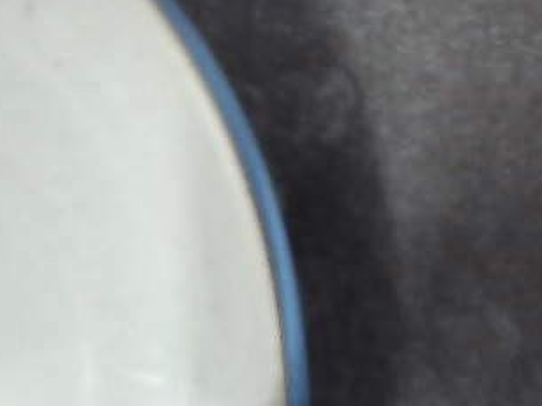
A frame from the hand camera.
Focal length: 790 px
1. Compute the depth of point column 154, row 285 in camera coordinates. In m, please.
It's roughly 0.147m from the lens.
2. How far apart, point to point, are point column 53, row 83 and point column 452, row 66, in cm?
~7.4cm
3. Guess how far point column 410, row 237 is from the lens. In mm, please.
141mm, roughly.
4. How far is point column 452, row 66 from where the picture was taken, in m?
0.142m from the camera.
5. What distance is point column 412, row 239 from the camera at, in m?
Around 0.141m.
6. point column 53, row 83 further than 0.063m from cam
yes
